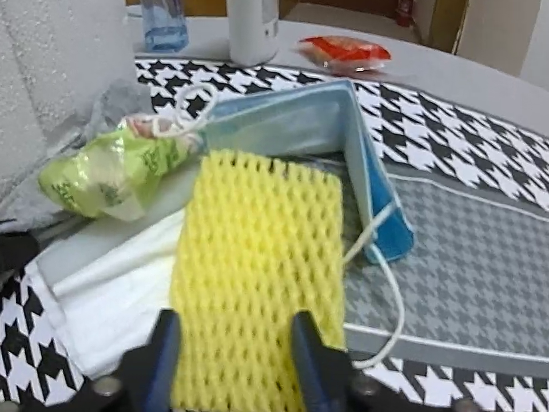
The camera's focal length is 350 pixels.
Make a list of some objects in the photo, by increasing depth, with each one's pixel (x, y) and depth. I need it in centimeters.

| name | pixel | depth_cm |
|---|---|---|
| green plastic wrapper | [118, 174] | 13.2 |
| blue face mask | [320, 119] | 18.5 |
| red snack packet | [338, 55] | 27.4 |

